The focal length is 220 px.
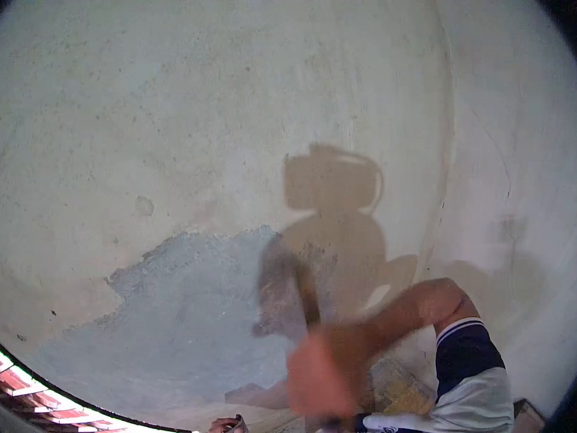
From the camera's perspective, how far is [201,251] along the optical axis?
0.192 metres

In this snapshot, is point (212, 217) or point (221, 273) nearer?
point (212, 217)

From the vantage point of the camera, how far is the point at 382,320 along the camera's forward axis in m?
0.250

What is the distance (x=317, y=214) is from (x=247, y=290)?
0.392 feet

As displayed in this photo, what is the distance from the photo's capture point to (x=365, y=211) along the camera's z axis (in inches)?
12.19

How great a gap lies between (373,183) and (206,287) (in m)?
0.249

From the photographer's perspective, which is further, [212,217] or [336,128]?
[336,128]

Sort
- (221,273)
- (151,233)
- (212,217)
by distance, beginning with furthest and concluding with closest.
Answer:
1. (221,273)
2. (212,217)
3. (151,233)

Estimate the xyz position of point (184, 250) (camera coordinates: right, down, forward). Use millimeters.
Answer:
(-92, 30, 182)

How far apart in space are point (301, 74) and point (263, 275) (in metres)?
0.216

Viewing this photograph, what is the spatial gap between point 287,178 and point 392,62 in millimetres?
219

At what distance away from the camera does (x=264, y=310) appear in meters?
0.279

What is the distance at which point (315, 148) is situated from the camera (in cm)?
21.4

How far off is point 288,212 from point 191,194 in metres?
0.102

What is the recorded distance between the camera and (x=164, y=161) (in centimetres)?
14.2

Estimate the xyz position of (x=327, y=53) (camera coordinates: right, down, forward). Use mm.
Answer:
(40, -158, 171)

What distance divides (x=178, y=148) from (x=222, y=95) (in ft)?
0.173

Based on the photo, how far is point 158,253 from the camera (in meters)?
0.168

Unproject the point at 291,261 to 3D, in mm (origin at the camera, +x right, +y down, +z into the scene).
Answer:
(3, 54, 266)

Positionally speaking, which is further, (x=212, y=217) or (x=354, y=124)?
(x=354, y=124)

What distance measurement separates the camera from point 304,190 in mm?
229

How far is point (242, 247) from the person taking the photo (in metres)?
0.216

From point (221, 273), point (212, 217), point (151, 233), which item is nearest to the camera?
point (151, 233)
